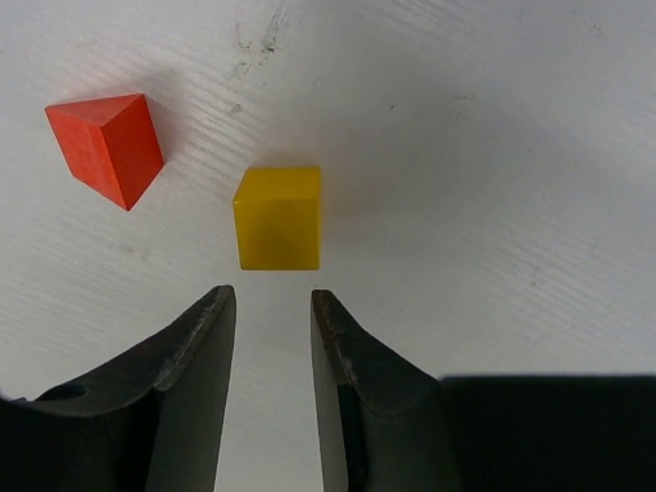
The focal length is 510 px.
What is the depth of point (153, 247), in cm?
18.8
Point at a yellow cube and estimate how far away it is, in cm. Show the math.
Location: (278, 218)
Edge pixels: (234, 218), (320, 218)
Size in pixels = 320 - 234 = 86 px
Real size ≈ 2.5 cm
Distance from the camera = focal length · real size / size in pixels = 510 · 2.5 / 86 = 14.8 cm
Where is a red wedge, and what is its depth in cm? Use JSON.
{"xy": [108, 148], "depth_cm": 13.3}
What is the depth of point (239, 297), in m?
0.196
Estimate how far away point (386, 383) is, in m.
0.078
